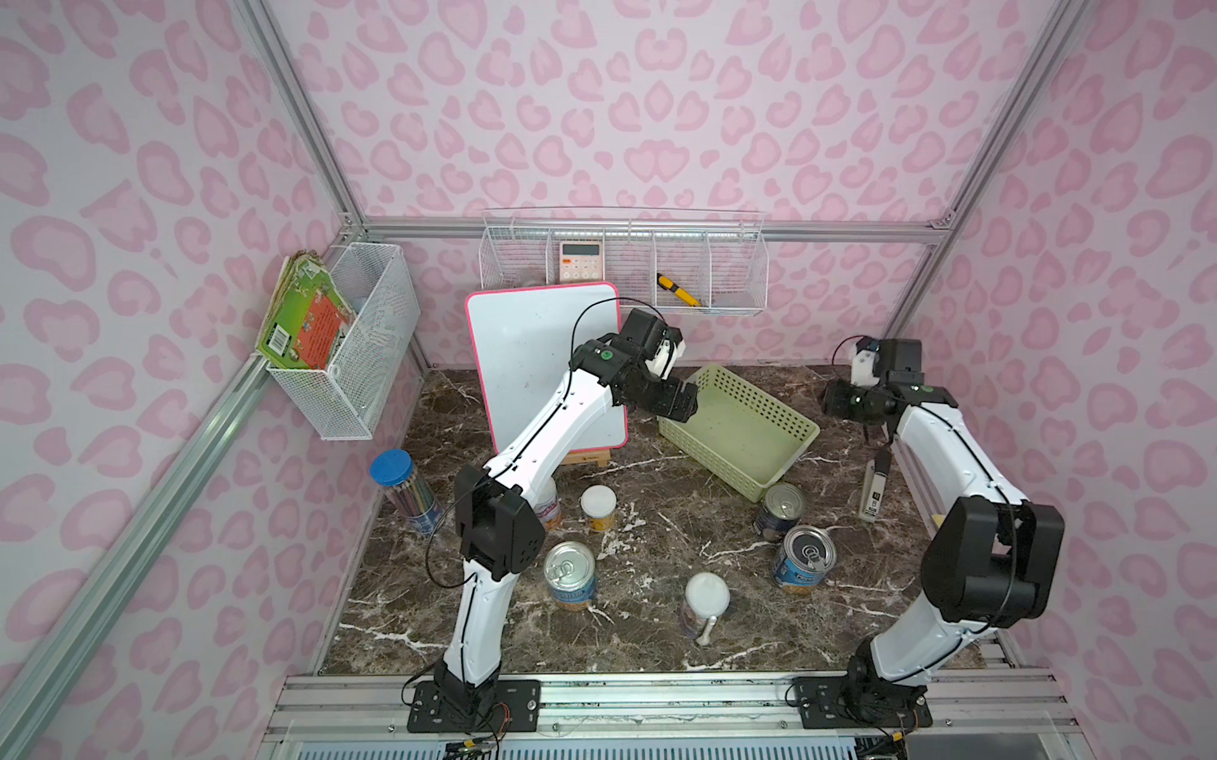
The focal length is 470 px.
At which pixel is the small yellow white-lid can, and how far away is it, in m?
(599, 503), 0.907 m
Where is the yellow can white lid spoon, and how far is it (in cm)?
(706, 594), 73.3 cm
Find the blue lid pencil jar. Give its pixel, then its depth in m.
(393, 470), 0.800 m
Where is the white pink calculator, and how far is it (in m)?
(579, 261), 0.970 m
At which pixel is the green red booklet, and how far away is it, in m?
(309, 318), 0.749 m
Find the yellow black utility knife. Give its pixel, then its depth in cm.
(667, 283), 100.3 cm
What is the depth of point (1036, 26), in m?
0.73
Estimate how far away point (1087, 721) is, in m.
0.71
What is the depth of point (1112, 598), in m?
0.68
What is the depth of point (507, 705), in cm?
74.4
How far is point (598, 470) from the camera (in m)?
1.03
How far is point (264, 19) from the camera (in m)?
0.70
